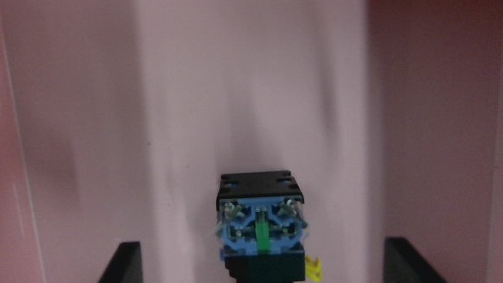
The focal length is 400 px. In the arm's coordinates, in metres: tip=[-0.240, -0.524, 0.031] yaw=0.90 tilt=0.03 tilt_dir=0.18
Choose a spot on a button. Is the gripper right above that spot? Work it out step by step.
Button: pixel (262, 227)
Going straight down, the gripper lands at: (260, 248)
Gap right in the picture ~ 0.001 m
Gap up in the picture ~ 0.011 m
Picture right, in the arm's axes = (cos(yaw), sin(yaw)) = (cos(0.90), sin(0.90)) = (0.622, 0.783)
Picture up, in the arm's axes = (-sin(yaw), cos(yaw)) = (-0.783, 0.622)
Move = gap right * picture right + gap up * picture up = 0.001 * (0.622, 0.783) + 0.011 * (-0.783, 0.622) = (-0.008, 0.008) m
Target = tip + move = (-0.240, -0.524) + (-0.008, 0.008) = (-0.248, -0.516) m
Distance to move = sqrt((-0.008)**2 + 0.008**2) = 0.011 m
Lined up (within 0.02 m)? 0.011 < 0.02, so yes
